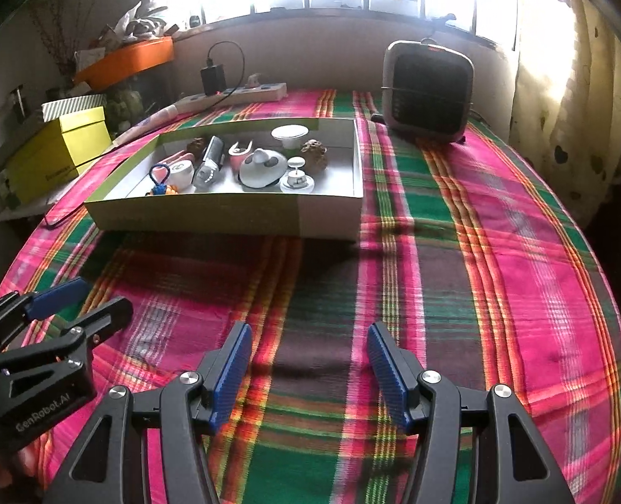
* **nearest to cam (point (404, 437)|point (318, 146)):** Point (404, 437)
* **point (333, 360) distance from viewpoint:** 11.6 cm
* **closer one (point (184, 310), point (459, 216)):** Point (184, 310)
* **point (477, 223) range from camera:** 18.3 cm
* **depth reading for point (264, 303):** 13.9 cm
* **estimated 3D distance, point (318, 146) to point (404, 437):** 21.6 cm
